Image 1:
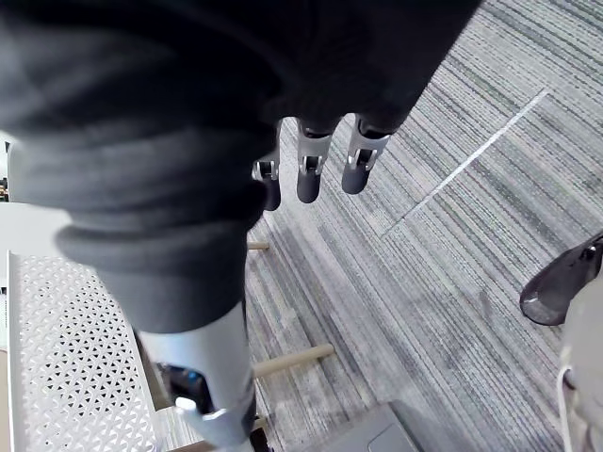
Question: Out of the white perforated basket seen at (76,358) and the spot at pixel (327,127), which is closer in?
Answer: the spot at pixel (327,127)

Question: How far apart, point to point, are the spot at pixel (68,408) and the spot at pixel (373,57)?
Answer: 43.5 centimetres

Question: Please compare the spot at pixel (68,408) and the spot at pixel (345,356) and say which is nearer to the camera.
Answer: the spot at pixel (68,408)

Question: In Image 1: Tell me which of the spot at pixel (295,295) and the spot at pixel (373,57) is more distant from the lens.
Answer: the spot at pixel (295,295)

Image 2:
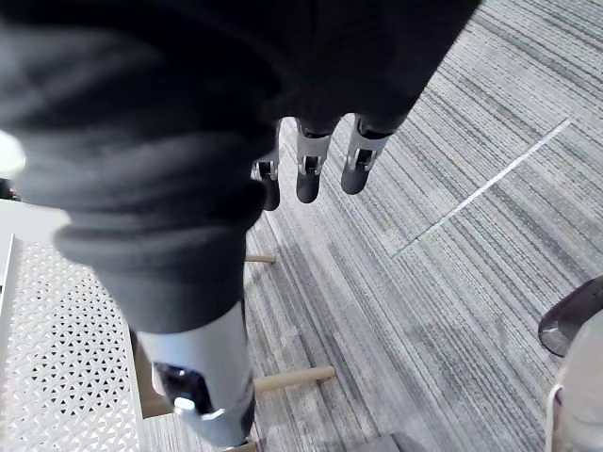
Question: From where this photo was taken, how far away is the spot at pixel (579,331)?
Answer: 35.1 centimetres

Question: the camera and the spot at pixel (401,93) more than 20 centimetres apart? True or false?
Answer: false

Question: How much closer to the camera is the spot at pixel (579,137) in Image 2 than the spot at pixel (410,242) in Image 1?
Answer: 15.4 centimetres

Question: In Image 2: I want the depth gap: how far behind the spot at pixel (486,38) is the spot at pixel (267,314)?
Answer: 35.9 centimetres

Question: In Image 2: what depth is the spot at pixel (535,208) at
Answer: 41.5 centimetres

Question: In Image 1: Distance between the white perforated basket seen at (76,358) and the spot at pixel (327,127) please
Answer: 42.2 centimetres

